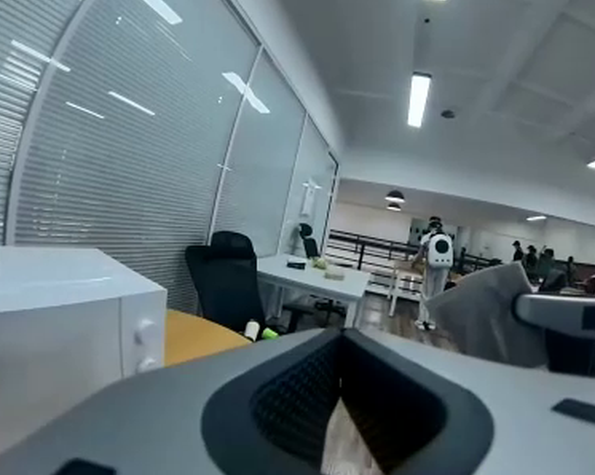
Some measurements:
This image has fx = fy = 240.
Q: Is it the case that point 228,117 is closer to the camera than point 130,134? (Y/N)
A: N
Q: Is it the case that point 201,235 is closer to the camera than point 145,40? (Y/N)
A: N
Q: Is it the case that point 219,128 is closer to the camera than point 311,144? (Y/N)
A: Y
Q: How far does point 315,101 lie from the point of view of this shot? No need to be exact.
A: 8 feet
